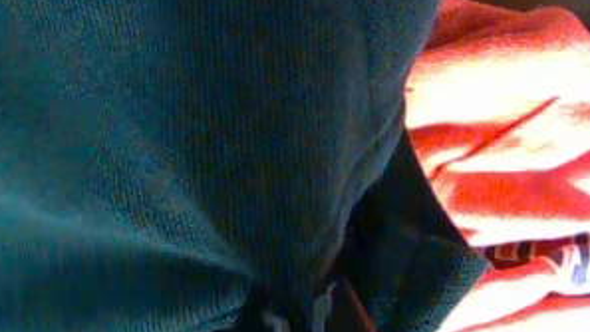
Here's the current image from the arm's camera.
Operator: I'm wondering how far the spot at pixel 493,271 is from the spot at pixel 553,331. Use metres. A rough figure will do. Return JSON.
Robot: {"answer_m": 0.04}
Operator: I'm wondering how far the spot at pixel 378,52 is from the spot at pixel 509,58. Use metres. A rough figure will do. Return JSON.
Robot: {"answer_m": 0.05}
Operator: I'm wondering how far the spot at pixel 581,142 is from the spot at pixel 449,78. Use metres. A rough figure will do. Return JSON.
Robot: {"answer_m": 0.04}
